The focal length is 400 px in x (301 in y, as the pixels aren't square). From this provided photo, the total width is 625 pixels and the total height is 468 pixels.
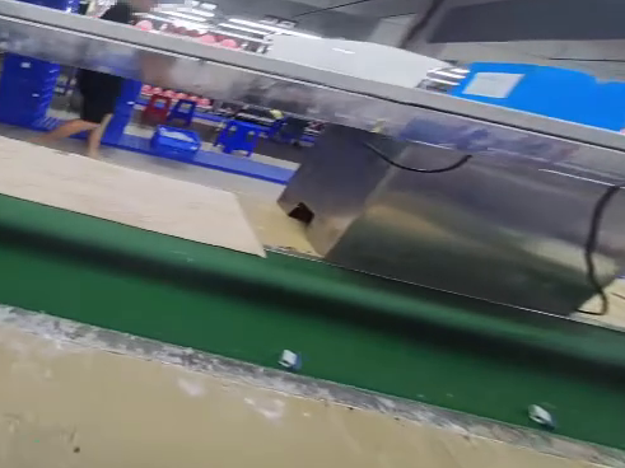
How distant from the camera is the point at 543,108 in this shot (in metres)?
0.68

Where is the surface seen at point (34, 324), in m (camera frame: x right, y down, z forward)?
(-0.341, 0.178, 0.489)

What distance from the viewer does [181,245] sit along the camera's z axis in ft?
2.73

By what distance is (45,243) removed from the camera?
2.001 ft

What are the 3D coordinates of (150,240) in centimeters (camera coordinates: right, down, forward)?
(-29.2, 3.3, 79.7)

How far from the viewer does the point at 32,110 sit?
8.763 ft

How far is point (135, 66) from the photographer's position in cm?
33.5

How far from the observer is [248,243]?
3.298ft

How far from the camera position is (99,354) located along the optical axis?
0.52 m

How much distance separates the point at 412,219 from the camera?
1193 mm

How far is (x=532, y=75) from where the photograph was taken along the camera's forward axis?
0.67 metres

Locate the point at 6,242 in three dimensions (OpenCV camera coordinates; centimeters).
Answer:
(-46.7, 4.4, 56.4)
